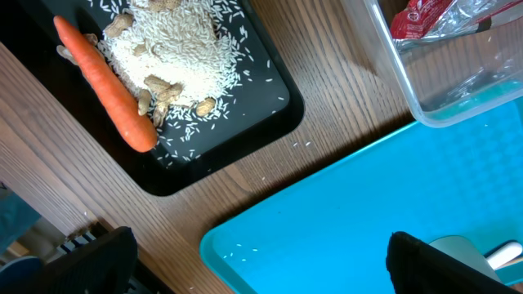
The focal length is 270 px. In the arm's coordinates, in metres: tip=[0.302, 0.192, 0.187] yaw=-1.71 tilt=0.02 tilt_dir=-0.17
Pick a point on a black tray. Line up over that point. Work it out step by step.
Black tray: at (264, 117)
Spot straight below the gripper: (261, 99)
Gap right in the picture ≈ 0.004 m
Gap up in the picture ≈ -0.019 m
Picture right, in the arm's axes = (cos(yaw), sin(yaw)) = (cos(-1.71), sin(-1.71)) = (-0.139, -0.990)
Picture up, in the arm's axes = (-sin(yaw), cos(yaw)) = (0.990, -0.139)
Move = gap right · picture right + gap up · picture up = 0.004 · (-0.139, -0.990) + (-0.019) · (0.990, -0.139) = (-0.019, -0.001) m
New position = tip + move = (0.302, 0.192) + (-0.019, -0.001) = (0.283, 0.191) m
Distance to move = √((-0.019)² + (-0.001)²) = 0.019 m
Lined up before the move (within 0.02 m)? 0.019 < 0.02, so yes
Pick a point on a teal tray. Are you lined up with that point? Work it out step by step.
Teal tray: at (429, 184)
Spot straight below the gripper: (261, 99)
Gap right in the picture ≈ 0.200 m
Gap up in the picture ≈ -0.098 m
Picture right, in the arm's axes = (cos(yaw), sin(yaw)) = (cos(-1.71), sin(-1.71)) = (-0.139, -0.990)
Picture up, in the arm's axes = (-sin(yaw), cos(yaw)) = (0.990, -0.139)
Move = gap right · picture right + gap up · picture up = 0.200 · (-0.139, -0.990) + (-0.098) · (0.990, -0.139) = (-0.125, -0.184) m
New position = tip + move = (0.302, 0.192) + (-0.125, -0.184) = (0.177, 0.008) m
Distance to move = √((-0.125)² + (-0.184)²) = 0.222 m
Lined up (within 0.02 m)? 0.222 ≥ 0.02, so no
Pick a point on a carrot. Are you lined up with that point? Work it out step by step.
Carrot: at (133, 125)
Spot straight below the gripper: (261, 99)
Gap right in the picture ≈ -0.122 m
Gap up in the picture ≈ -0.020 m
Picture right, in the arm's axes = (cos(yaw), sin(yaw)) = (cos(-1.71), sin(-1.71)) = (-0.139, -0.990)
Picture up, in the arm's axes = (-sin(yaw), cos(yaw)) = (0.990, -0.139)
Move = gap right · picture right + gap up · picture up = -0.122 · (-0.139, -0.990) + (-0.020) · (0.990, -0.139) = (-0.003, 0.124) m
New position = tip + move = (0.302, 0.192) + (-0.003, 0.124) = (0.299, 0.316) m
Distance to move = √((-0.003)² + 0.124²) = 0.124 m
Lined up (within 0.02 m)? 0.124 ≥ 0.02, so no
